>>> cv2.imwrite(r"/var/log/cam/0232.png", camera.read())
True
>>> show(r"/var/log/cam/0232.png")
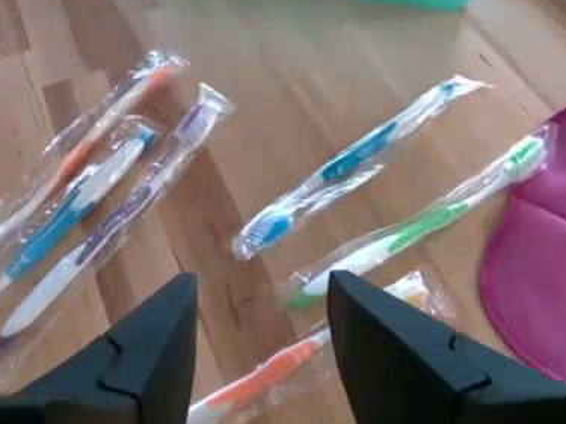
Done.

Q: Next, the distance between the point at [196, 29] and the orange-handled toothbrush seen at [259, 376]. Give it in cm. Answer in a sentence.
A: The vector from the point at [196, 29] to the orange-handled toothbrush seen at [259, 376] has a length of 25.1cm.
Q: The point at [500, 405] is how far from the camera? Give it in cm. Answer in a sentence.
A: The distance from the camera to the point at [500, 405] is 5.5cm.
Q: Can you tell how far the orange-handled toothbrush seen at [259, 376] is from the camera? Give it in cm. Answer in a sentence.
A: Seen from the camera, the orange-handled toothbrush seen at [259, 376] lies at a depth of 23.8cm.
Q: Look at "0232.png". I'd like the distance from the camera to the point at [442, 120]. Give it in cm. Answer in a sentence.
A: As far as I can tell, the point at [442, 120] is 33.5cm from the camera.
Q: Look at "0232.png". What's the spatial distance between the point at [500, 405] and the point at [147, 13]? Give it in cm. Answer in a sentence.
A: The 3D distance between the point at [500, 405] and the point at [147, 13] comes to 37.2cm.
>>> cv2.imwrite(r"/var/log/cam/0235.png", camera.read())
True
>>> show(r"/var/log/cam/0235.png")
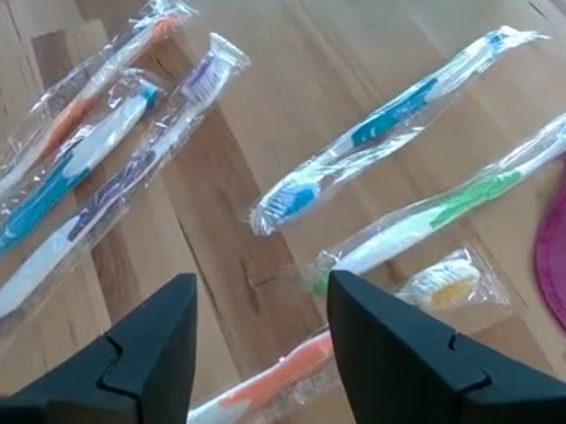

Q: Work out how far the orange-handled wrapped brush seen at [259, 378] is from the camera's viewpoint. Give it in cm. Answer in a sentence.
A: Measured from the camera, the orange-handled wrapped brush seen at [259, 378] is 20.3cm away.
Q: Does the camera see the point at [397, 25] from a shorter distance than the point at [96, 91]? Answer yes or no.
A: no
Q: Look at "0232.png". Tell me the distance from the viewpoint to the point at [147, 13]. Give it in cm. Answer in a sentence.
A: Seen from the camera, the point at [147, 13] lies at a depth of 36.0cm.
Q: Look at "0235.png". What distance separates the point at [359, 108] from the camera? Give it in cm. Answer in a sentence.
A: Seen from the camera, the point at [359, 108] lies at a depth of 27.6cm.
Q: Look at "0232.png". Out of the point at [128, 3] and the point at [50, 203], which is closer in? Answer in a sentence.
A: From the camera's viewpoint, the closer of the point at [128, 3] and the point at [50, 203] is the point at [50, 203].
